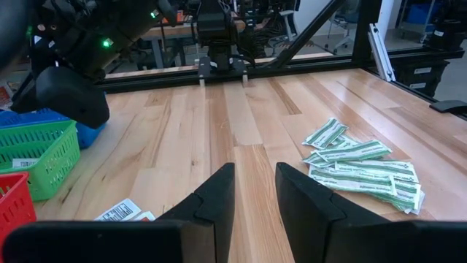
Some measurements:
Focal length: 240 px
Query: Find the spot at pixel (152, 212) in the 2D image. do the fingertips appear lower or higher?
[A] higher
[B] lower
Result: A
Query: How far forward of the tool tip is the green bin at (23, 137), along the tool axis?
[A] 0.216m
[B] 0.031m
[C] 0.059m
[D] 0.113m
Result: A
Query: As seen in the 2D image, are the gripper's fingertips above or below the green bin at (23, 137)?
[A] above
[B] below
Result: B
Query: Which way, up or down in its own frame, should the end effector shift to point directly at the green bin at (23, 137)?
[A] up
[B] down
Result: B
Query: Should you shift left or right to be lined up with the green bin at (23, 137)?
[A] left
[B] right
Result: A
